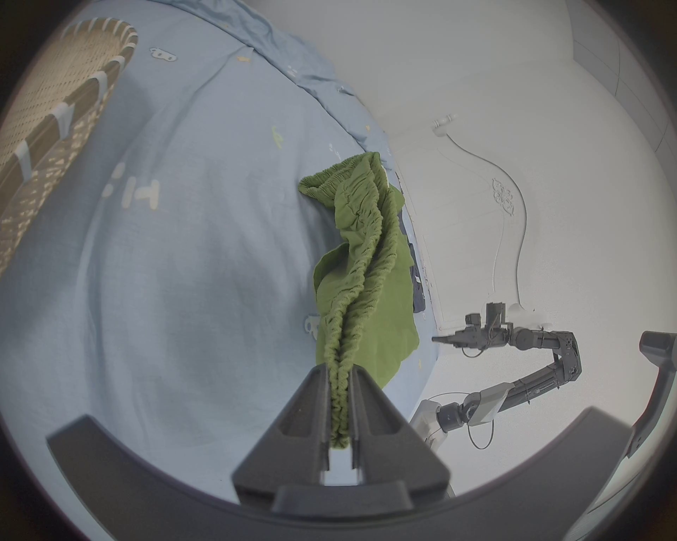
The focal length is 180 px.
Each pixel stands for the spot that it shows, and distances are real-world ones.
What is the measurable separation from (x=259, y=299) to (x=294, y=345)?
0.060 m

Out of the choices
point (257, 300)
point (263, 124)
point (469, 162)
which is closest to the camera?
point (257, 300)

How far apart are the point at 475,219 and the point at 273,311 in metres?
1.063

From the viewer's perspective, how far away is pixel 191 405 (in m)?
0.089

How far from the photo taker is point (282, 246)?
20.3 centimetres

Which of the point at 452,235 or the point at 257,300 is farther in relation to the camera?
the point at 452,235

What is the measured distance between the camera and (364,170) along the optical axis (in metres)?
0.154

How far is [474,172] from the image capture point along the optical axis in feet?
2.692

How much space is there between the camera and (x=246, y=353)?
0.138 m

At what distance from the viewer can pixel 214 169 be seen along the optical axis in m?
0.148

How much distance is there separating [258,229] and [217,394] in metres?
0.158

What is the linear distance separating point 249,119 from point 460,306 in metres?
1.055

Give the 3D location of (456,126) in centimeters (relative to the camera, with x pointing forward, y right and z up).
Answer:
(89.4, 79.3, 97.6)

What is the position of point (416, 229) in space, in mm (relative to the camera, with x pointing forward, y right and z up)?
(1015, 461, 245)

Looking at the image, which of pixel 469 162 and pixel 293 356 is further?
pixel 469 162

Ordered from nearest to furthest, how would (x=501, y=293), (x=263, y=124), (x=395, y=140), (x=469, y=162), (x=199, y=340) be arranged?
(x=199, y=340) < (x=263, y=124) < (x=501, y=293) < (x=469, y=162) < (x=395, y=140)

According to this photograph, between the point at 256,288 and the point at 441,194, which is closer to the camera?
the point at 256,288

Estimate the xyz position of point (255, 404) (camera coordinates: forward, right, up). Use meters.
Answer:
(0.127, -0.071, -0.115)

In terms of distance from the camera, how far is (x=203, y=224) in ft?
0.438

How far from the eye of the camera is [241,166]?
0.177 metres

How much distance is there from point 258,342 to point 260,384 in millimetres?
38

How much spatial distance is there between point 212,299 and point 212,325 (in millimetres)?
20

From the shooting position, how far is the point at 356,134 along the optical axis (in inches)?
22.97
